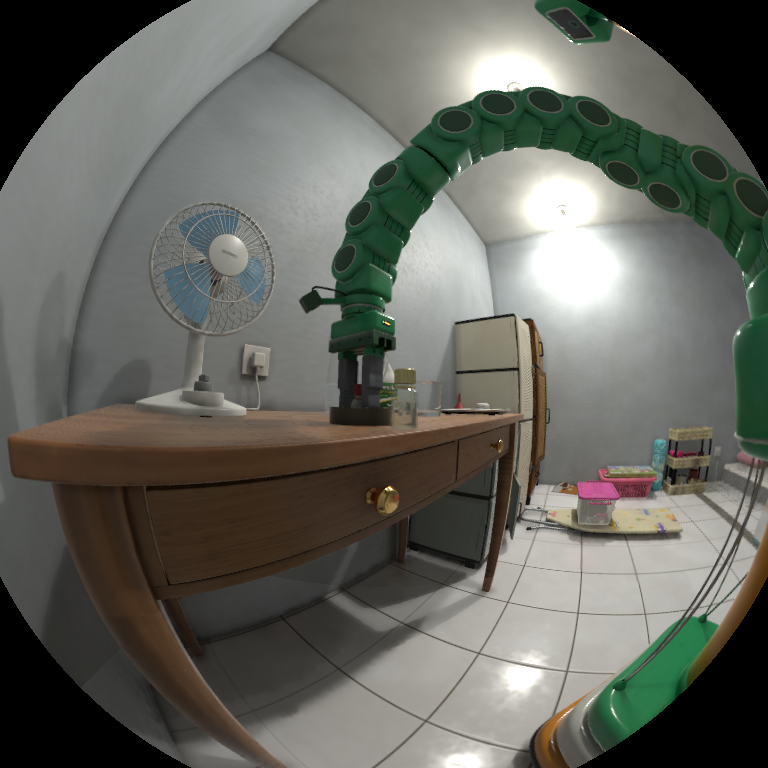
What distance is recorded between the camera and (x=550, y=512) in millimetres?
1340

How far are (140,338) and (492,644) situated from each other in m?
1.328

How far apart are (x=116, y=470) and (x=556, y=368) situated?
274.7 cm

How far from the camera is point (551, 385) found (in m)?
2.155

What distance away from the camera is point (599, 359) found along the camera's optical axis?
1.841 metres

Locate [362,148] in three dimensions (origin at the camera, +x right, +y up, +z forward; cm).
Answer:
(-12.2, 133.4, 103.4)

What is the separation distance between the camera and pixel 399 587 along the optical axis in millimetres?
861

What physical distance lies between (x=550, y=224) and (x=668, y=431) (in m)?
2.403

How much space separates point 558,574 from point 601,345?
206.5 cm

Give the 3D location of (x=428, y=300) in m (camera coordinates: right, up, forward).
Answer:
(0.260, 0.488, 1.446)

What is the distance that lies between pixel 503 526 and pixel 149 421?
3.390 ft

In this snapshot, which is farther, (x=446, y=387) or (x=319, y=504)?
(x=446, y=387)

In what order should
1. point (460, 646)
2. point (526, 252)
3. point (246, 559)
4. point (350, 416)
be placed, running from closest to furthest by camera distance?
point (246, 559), point (350, 416), point (460, 646), point (526, 252)

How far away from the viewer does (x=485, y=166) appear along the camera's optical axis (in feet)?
4.834

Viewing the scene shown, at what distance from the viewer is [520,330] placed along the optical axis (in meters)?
1.434

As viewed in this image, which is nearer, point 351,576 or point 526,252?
point 351,576

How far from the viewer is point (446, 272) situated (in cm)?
168.1

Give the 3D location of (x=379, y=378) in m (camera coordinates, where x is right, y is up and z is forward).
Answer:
(-0.006, 0.008, 0.362)

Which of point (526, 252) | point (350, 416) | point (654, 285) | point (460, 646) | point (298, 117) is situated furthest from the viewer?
point (526, 252)

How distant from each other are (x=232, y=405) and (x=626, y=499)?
101.22 inches

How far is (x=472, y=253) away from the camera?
2.218 m

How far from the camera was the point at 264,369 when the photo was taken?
0.686 meters

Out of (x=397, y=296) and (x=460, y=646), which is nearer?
(x=460, y=646)
